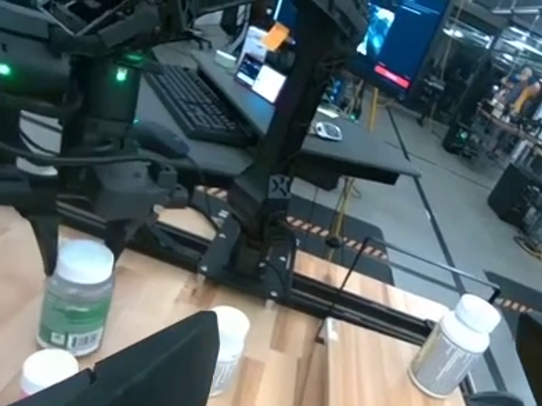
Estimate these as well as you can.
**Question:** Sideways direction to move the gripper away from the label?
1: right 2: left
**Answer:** 1

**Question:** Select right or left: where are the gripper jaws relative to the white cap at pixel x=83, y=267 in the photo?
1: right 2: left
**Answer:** 1

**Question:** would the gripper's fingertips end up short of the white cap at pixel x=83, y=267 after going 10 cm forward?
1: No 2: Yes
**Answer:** 2

